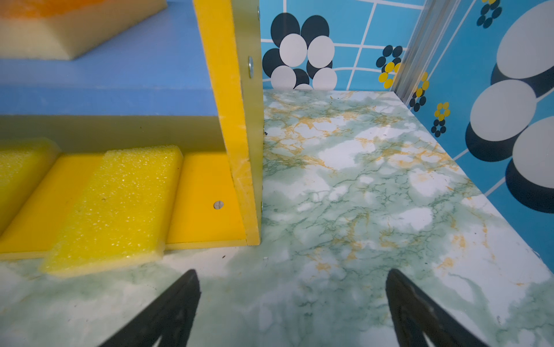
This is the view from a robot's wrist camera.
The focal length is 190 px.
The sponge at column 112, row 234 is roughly 8 centimetres across.
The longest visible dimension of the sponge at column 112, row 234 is 11 centimetres.
